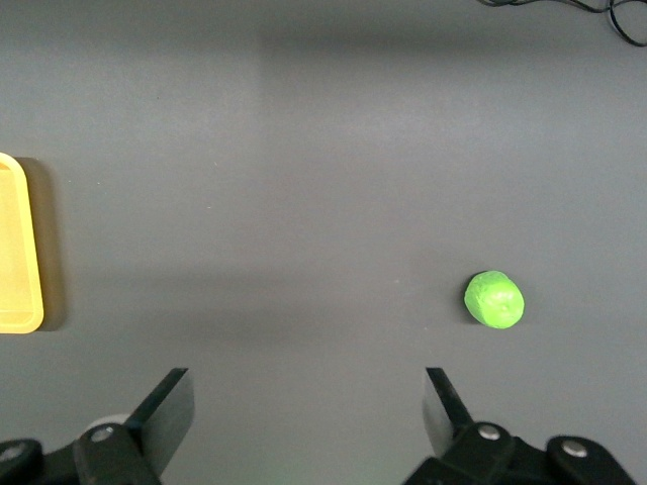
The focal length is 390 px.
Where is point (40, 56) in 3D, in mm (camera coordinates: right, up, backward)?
(-392, 259, -533)

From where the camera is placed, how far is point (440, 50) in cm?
51.7

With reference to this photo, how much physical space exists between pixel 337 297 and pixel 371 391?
163 millimetres

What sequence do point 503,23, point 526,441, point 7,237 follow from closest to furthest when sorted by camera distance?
point 503,23
point 7,237
point 526,441

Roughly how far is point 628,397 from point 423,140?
51.0 centimetres

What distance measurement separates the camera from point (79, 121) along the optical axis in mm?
548

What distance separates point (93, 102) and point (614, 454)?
37.45 inches

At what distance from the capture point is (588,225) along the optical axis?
55.4 centimetres

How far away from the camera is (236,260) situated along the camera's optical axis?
1.896 feet

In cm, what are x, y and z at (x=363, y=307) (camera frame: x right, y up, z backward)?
(5.6, -9.5, -58.6)

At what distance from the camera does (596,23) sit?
0.506m

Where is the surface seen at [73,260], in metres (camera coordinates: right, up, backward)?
(-0.382, -0.024, -0.585)

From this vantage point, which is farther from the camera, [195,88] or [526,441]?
[526,441]

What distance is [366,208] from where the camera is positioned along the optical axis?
1.831 feet

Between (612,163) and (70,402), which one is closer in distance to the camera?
(612,163)

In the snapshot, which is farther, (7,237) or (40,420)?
(40,420)

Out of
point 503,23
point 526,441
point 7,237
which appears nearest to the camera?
point 503,23

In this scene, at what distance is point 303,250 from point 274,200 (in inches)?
3.27

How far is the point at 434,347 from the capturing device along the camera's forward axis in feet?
1.948

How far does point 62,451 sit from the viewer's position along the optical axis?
0.107 metres

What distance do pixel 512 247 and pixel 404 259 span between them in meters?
0.155

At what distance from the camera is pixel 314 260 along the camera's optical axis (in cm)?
57.4
